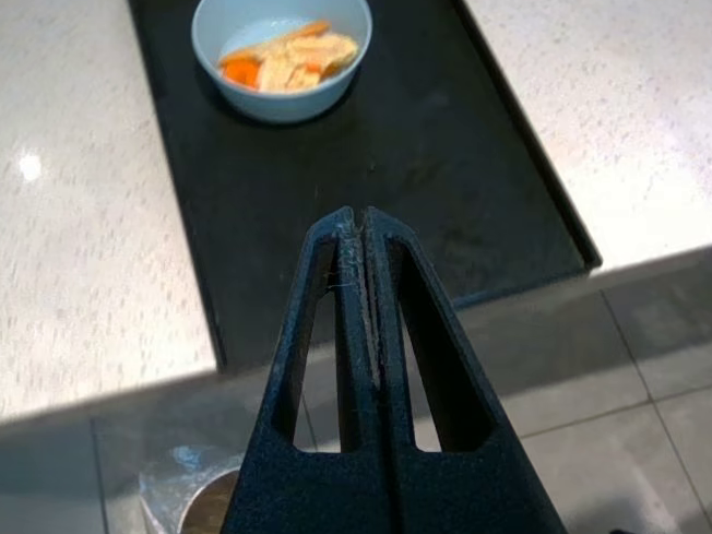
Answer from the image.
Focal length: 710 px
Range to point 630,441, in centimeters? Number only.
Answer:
126.8
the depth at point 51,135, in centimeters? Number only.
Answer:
49.2
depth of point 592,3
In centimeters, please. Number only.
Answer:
58.7
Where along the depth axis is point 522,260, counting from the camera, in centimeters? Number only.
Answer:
47.7
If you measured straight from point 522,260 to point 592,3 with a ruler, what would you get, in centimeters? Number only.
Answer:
24.9
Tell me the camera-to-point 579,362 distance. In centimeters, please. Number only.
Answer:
131.8
